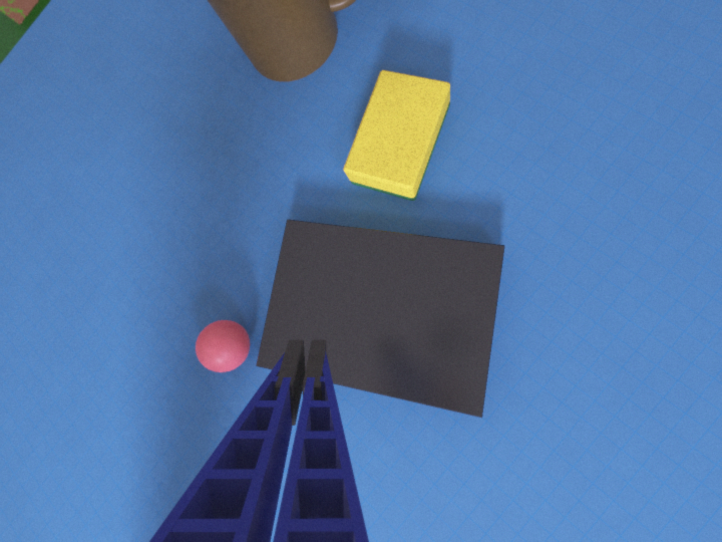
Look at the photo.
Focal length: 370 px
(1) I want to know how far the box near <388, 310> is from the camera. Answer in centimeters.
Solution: Maybe 26.8 centimeters.
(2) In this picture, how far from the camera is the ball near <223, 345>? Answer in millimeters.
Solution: Around 273 millimeters.
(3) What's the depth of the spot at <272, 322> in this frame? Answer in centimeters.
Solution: Around 28.6 centimeters.
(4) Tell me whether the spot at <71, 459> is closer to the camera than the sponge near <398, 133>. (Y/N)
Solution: N
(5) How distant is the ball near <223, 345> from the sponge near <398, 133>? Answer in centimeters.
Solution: They're about 20.4 centimeters apart.
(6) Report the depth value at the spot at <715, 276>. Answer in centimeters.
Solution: Roughly 24.5 centimeters.
